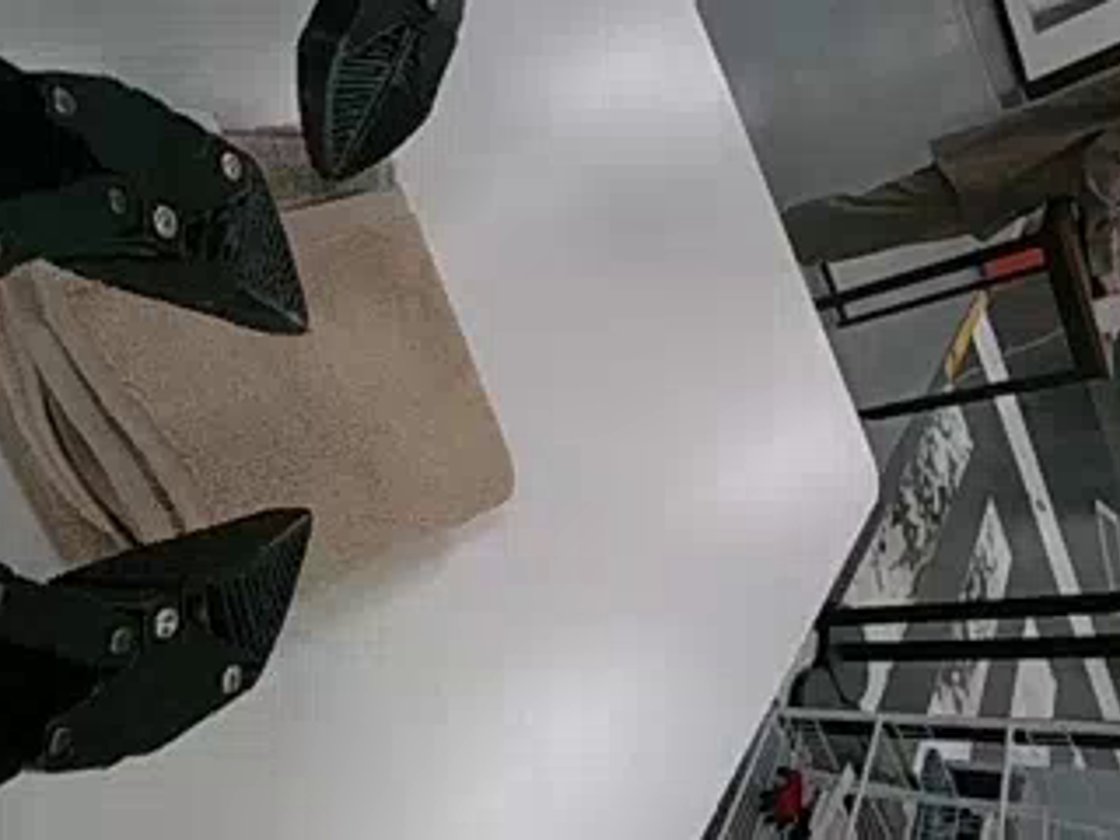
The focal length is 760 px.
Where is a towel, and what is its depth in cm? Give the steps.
Pixel: (180, 421)
Edges: (4, 452), (466, 354)
Span in the image = √((466 − 4)² + (452 − 354)²) = 472 px
Physical span ≈ 18.6 cm
Depth = focal length × physical span / span in the image = 760 × 18.6 / 472 = 29.9 cm
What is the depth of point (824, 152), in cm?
333.0
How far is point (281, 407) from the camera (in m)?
0.308
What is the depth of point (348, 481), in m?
0.322
